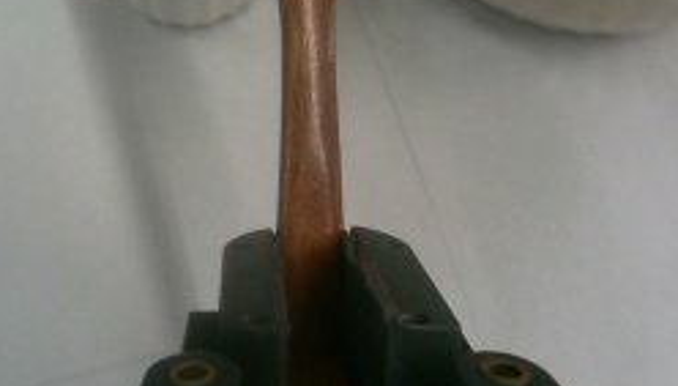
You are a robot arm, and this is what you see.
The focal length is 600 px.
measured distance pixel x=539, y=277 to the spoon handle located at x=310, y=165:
15.6 centimeters
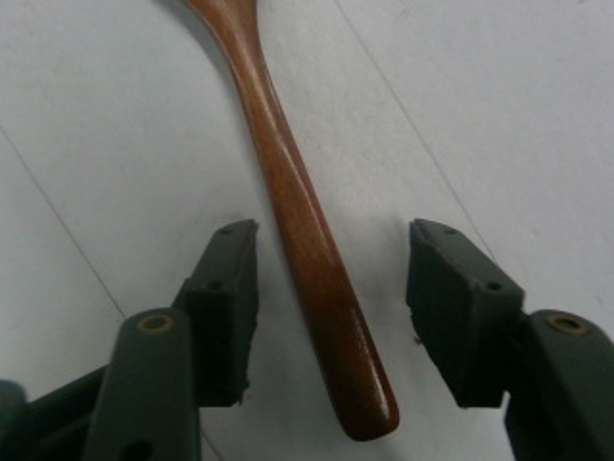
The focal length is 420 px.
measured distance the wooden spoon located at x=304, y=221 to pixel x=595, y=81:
9.0 centimeters
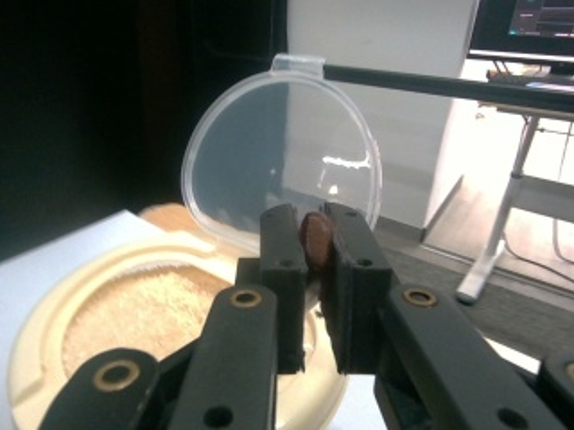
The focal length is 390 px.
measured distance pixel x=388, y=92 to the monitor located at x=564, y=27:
63.4 centimeters
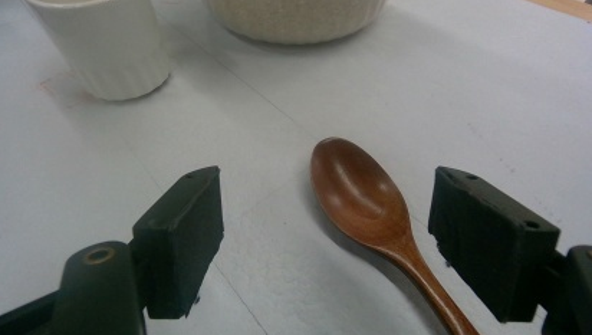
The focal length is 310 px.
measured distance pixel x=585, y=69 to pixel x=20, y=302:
39.4 centimeters
